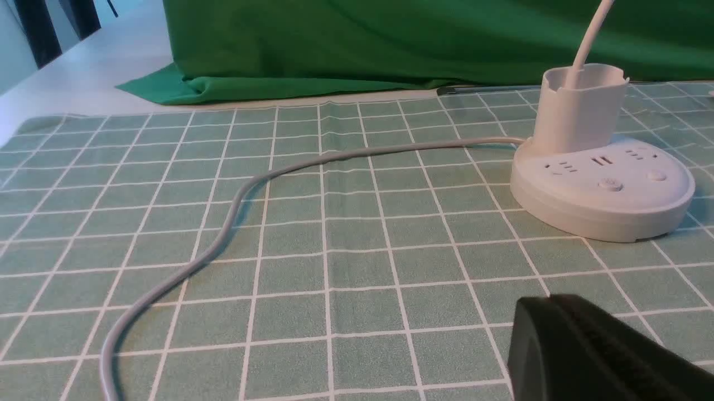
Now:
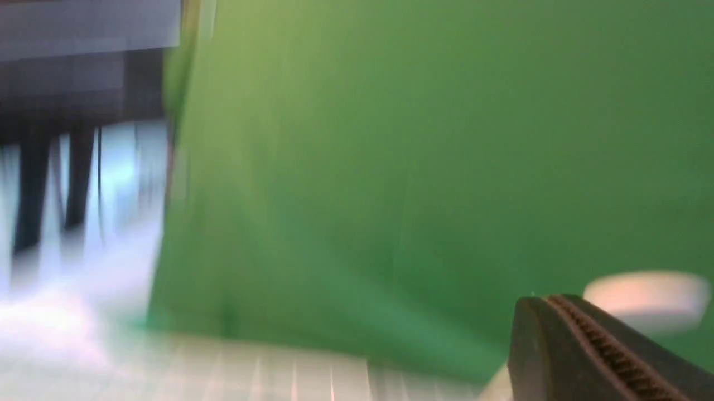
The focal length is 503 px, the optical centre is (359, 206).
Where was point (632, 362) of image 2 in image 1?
on the gripper
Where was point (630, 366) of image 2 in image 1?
on the gripper
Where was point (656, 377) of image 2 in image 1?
on the gripper
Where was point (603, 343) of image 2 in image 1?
on the gripper
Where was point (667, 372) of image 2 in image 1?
on the gripper
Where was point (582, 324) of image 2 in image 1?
on the gripper
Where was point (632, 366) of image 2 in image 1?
on the gripper
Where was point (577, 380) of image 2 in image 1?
on the gripper
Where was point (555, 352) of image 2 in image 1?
on the gripper
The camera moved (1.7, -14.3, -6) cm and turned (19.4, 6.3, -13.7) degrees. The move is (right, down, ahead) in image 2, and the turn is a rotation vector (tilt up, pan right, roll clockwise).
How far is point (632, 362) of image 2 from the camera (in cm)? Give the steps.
In image 1: it moves with the camera, so can't triangulate
Depth by eye ≈ 9.1 cm
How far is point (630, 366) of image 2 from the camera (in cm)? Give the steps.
In image 1: it moves with the camera, so can't triangulate
Depth by eye ≈ 9.0 cm
